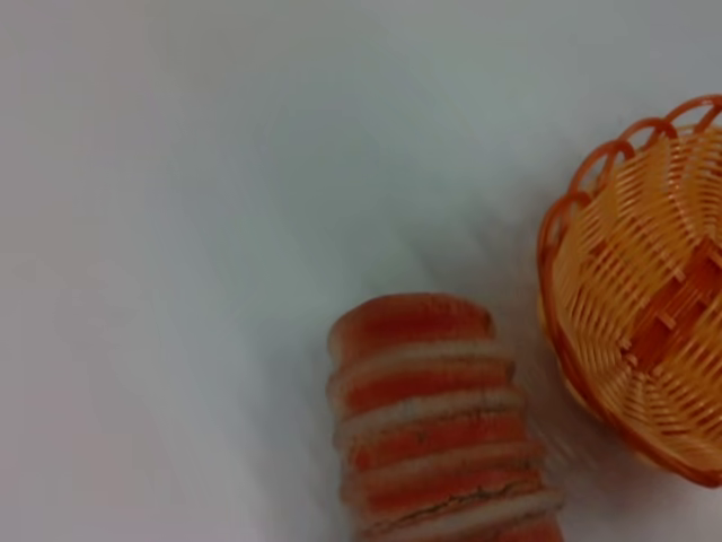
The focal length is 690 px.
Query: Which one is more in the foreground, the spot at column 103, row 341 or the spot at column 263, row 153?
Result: spot at column 103, row 341
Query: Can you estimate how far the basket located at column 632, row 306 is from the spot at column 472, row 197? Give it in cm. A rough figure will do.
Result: 7
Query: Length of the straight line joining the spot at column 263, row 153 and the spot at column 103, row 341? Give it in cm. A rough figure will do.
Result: 9
